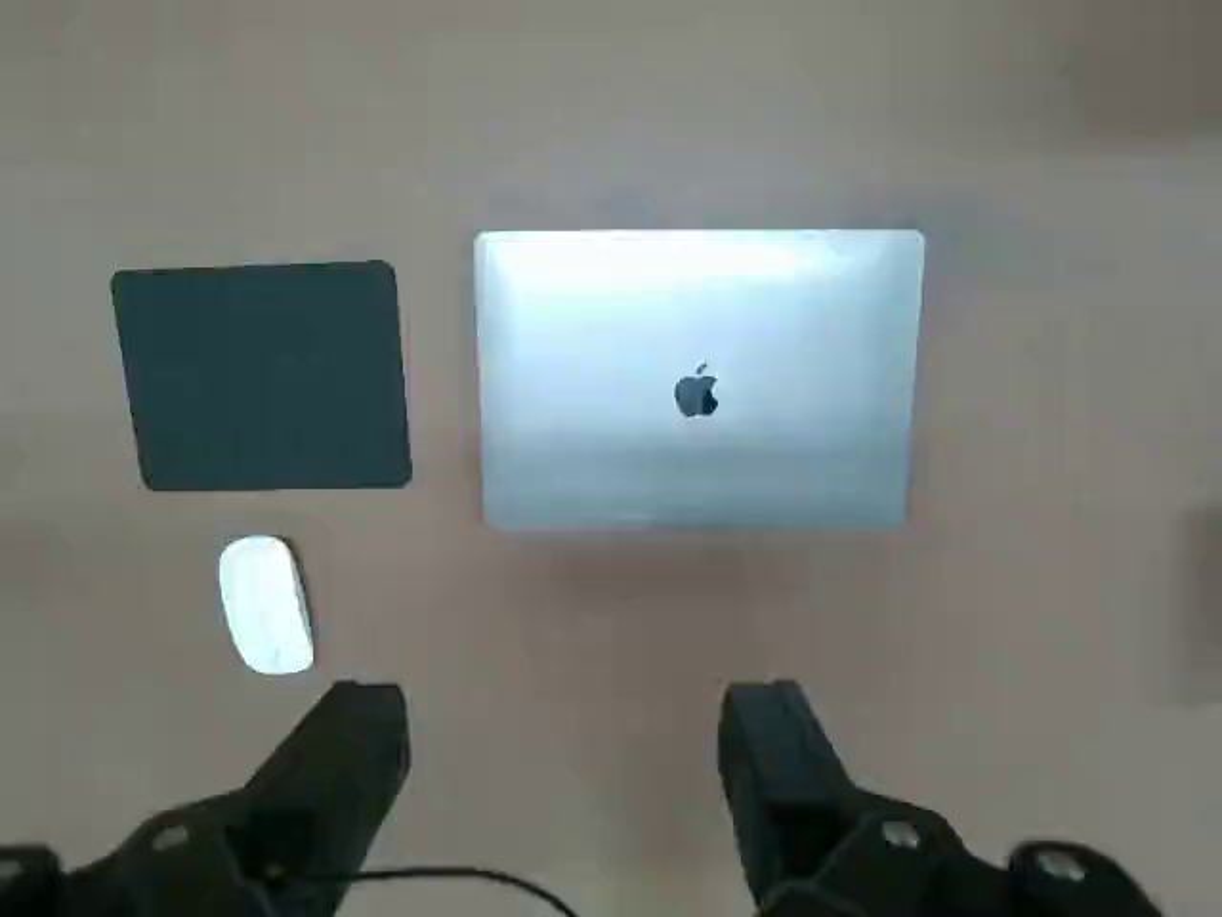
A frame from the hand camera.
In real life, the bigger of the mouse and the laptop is the laptop.
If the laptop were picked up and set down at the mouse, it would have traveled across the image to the left.
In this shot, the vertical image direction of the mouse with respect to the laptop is down.
